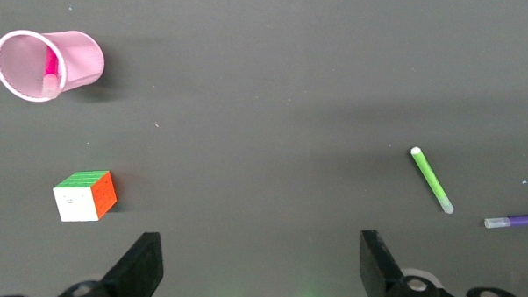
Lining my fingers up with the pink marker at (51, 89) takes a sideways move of 11.8 inches left.
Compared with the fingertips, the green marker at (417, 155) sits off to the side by 8.6 inches right.
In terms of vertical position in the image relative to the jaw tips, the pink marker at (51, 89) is further up.
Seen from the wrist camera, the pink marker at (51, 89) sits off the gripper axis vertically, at 3.3 inches up.
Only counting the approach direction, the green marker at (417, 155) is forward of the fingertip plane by 14.4 inches.
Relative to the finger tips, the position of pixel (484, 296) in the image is lower.
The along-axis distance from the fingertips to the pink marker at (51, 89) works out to 11.6 inches.
